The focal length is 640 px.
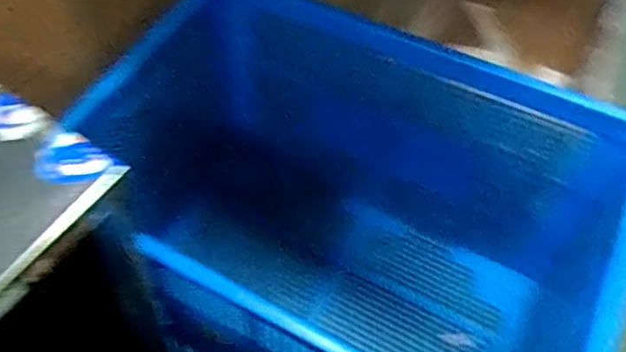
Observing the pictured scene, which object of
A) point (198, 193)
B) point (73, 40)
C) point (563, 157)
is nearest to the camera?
point (73, 40)

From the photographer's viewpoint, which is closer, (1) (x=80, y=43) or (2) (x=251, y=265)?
(1) (x=80, y=43)

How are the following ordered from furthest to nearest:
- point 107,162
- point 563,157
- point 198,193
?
point 198,193 → point 563,157 → point 107,162

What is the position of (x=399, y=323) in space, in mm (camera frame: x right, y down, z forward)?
(178, 305, 1356)

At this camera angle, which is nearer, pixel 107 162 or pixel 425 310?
pixel 107 162

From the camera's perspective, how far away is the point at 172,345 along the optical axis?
1.06m

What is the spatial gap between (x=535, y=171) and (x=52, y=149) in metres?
0.88

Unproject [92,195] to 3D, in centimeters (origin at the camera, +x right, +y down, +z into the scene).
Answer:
(-19.9, 1.8, 56.4)

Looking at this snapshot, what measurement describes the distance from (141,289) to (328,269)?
1.796 feet

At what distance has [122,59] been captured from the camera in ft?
3.37

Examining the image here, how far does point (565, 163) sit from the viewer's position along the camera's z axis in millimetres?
1138

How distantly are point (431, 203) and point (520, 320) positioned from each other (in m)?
0.28

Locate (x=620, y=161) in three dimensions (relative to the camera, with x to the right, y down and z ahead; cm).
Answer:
(48.6, -2.5, 106.2)

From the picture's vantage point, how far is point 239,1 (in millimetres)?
1128

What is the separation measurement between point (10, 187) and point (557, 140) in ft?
2.88

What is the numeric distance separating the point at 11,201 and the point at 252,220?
2.712 feet

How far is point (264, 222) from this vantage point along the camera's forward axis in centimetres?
138.3

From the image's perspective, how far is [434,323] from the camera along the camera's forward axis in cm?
133.1

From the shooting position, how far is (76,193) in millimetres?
579

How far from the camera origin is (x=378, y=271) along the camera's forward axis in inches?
53.98

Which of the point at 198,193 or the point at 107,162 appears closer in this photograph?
the point at 107,162

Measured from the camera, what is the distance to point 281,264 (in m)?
1.38

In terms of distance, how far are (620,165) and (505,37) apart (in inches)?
28.53
